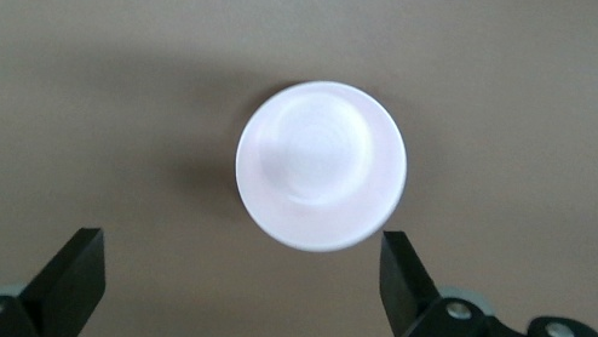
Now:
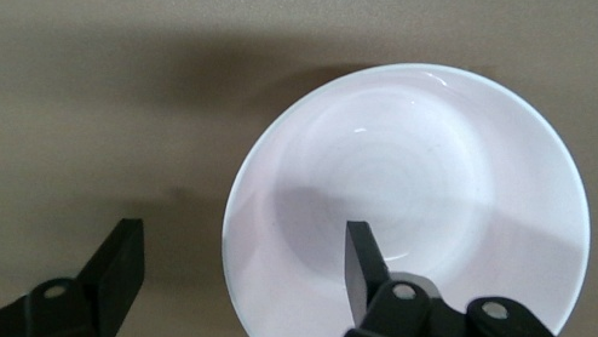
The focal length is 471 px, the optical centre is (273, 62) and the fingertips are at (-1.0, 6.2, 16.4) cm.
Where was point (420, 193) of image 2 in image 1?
[336, 150]
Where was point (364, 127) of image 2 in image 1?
[309, 114]
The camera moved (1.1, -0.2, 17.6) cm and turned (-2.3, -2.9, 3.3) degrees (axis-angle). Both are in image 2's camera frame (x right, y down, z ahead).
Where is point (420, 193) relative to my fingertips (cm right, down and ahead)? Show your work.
Same point in image 1: (336, 150)
Lens distortion: small
With the camera's turn undone = (336, 150) rotated by (2.3, 2.9, -3.3) degrees = (364, 127)
Parallax in y = 127 − 193 = -66 px
Pixels from centre = 127 − 62 = 65 px
Depth = (focal length × move down − pixels from centre × move ahead) ÷ parallax = (471 × (-0.2) − 65 × 17.6) ÷ (-66) = (-94.2 − 1144) ÷ (-66) = -1238.2 ÷ (-66) = 18.8 cm
Right of the camera = (x − centre x) × depth ÷ focal length = (420 − 273) × 18.8 ÷ 471 = 5.9 cm
Down from the camera = (y − centre y) × depth ÷ focal length = (193 − 62) × 18.8 ÷ 471 = 5.2 cm
From the fingertips = (right, down, depth) − fingertips = (5.9, 5.2, 18.8) − (-1.0, 6.2, 16.4) = (6.9, -1.0, 2.4) cm
Between the fingers? no
